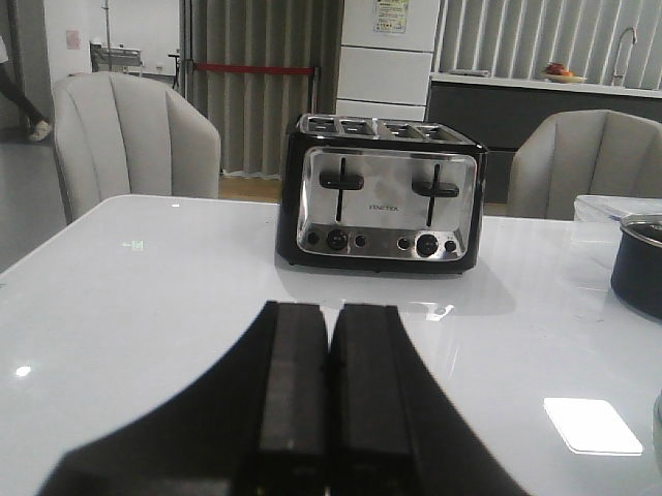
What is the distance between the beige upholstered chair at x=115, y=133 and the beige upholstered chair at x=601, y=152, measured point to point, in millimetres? ~1557 millimetres
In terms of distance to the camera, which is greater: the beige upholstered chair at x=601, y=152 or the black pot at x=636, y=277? The beige upholstered chair
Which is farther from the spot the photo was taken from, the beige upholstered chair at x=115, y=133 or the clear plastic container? The beige upholstered chair
